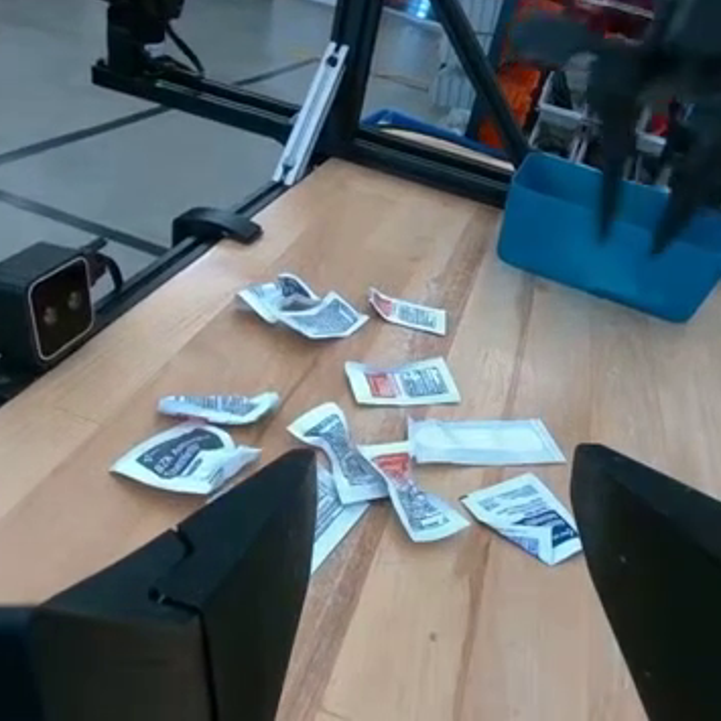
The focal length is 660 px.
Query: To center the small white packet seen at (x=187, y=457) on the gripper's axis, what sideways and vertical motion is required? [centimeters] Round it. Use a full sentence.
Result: The alignment correction needed for the small white packet seen at (x=187, y=457) in gripper coordinates is 10 cm left and 9 cm down.
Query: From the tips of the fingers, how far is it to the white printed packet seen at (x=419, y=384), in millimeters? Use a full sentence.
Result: From the end effector fingertips to the white printed packet seen at (x=419, y=384) it is 276 mm.
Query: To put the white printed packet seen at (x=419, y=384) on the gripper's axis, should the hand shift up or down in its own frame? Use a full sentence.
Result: For pointing at the white printed packet seen at (x=419, y=384), the required vertical shift in the end effector's frame is down.
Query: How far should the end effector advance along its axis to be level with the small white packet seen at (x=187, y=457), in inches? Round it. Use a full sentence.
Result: The forward offset of the small white packet seen at (x=187, y=457) from the gripper's fingertips along the gripper's axis is 6 in.
